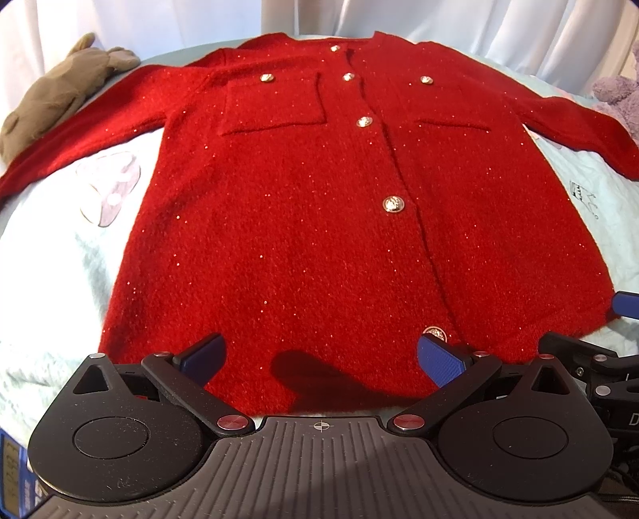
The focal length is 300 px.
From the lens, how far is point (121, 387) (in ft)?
0.21

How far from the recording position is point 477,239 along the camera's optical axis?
20.9 cm

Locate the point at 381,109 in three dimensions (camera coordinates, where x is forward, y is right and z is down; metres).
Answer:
(0.297, 0.070, -0.170)

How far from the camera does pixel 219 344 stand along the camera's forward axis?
123 millimetres

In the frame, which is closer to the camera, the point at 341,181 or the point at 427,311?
the point at 427,311

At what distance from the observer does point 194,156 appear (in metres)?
0.25

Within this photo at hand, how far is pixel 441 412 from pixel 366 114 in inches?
11.69

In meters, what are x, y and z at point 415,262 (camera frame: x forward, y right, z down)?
(0.197, 0.066, 0.000)

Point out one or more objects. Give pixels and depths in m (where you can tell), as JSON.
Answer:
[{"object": "small red sparkly cardigan", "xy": [304, 207], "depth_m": 0.220}, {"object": "purple plush", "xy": [619, 96]}, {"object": "brown plush toy", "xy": [52, 96]}]

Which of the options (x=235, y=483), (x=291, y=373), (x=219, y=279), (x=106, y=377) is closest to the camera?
(x=235, y=483)

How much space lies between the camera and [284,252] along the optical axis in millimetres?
199

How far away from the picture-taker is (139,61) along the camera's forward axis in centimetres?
41.7

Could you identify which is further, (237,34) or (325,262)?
(237,34)

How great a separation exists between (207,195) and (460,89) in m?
0.36

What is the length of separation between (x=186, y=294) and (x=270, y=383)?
0.08 m

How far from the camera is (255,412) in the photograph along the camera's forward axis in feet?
0.49

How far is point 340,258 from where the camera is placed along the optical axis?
199 mm

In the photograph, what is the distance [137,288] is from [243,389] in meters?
0.10
